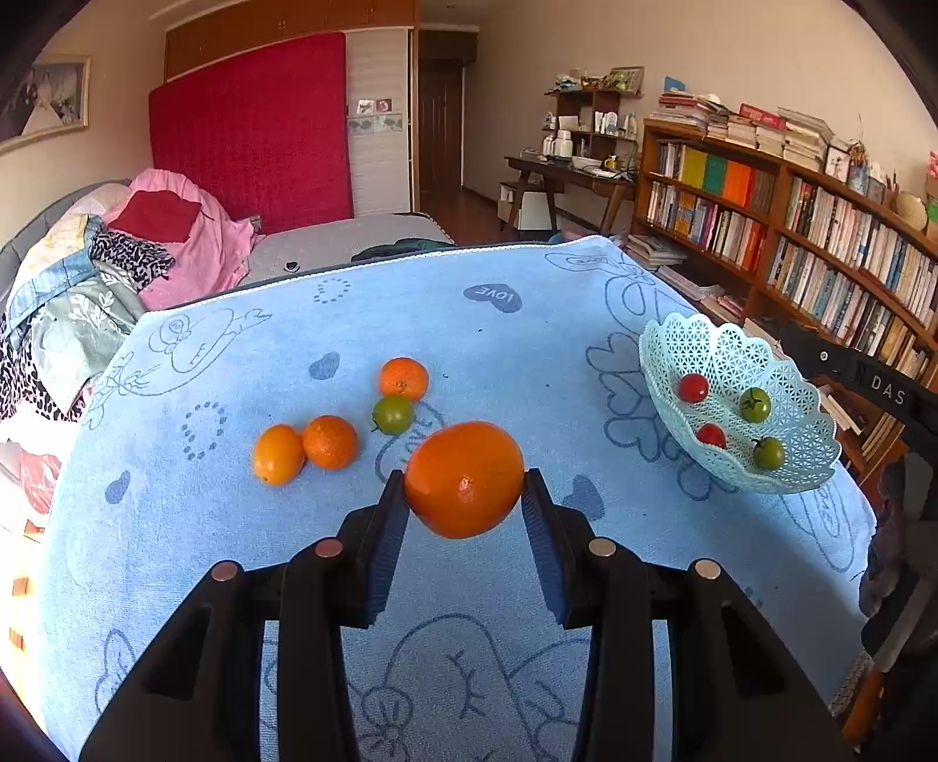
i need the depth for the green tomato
around 25.5 centimeters
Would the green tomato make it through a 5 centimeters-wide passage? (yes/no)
yes
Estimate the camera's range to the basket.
around 30.3 centimeters
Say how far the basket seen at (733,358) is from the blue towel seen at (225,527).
around 47.6 centimeters
